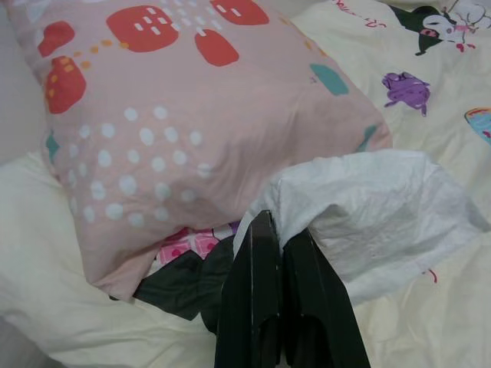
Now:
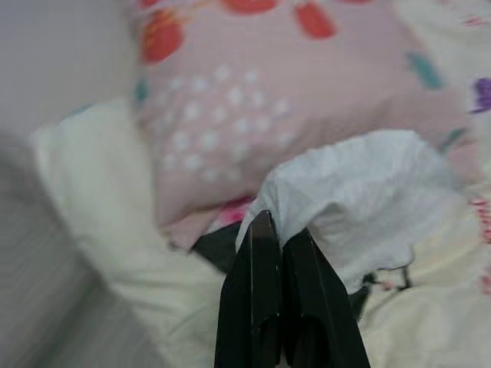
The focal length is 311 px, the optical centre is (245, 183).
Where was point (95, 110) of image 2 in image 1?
[5, 169]
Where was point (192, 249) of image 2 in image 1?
[134, 297]
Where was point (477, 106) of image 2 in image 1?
[387, 101]
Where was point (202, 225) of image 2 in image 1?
[141, 269]
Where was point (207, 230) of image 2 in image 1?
[148, 272]
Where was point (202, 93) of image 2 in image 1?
[113, 137]
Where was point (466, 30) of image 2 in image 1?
[368, 31]
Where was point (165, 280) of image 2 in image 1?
[110, 335]
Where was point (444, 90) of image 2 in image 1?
[352, 92]
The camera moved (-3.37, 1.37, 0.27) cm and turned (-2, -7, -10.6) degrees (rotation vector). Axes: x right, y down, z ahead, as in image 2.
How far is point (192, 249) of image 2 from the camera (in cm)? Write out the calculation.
In image 1: (134, 297)
Lens distortion: small
Without the rotation = (134, 297) rotated by (2, 7, 10.6) degrees = (159, 263)
Shift in x = 159 - 192 = -33 px
Pixels from centre = 159 - 245 = -86 px
Depth = (focal length * move right - pixels from centre * move ahead) / shift = (311 * (-3.37) - (-86) * 0.27) / (-33) = (-1048.07 - (-23.22)) / (-33) = -1024.85 / (-33) = 31.1 cm
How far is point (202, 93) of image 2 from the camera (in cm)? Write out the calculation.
In image 1: (113, 137)
Lens distortion: small
Without the rotation = (113, 137) rotated by (2, 7, 10.6) degrees = (166, 109)
Shift in x = 166 - 202 = -36 px
Pixels from centre = 166 - 245 = -79 px
Depth = (focal length * move right - pixels from centre * move ahead) / shift = (311 * (-3.37) - (-79) * 0.27) / (-36) = (-1048.07 - (-21.33)) / (-36) = -1026.74 / (-36) = 28.5 cm
